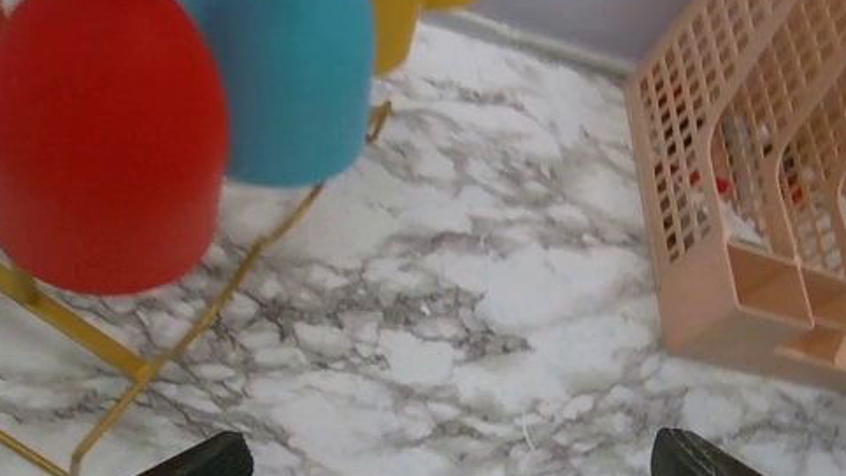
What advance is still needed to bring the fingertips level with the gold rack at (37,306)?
about 19.2 cm
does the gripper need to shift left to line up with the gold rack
yes
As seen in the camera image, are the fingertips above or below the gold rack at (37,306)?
below
